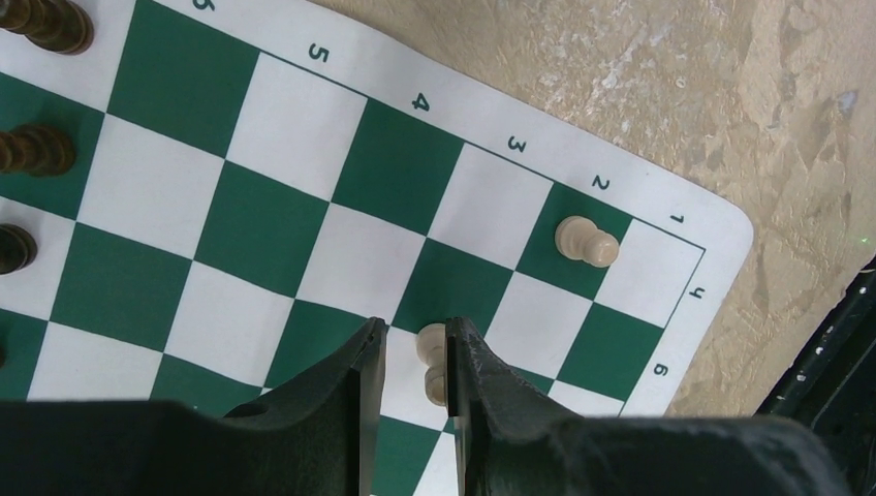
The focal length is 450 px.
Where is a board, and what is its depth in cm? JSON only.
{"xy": [311, 186], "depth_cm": 15.2}
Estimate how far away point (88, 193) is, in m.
0.14
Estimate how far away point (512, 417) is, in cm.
7.3
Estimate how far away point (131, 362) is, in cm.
15.7
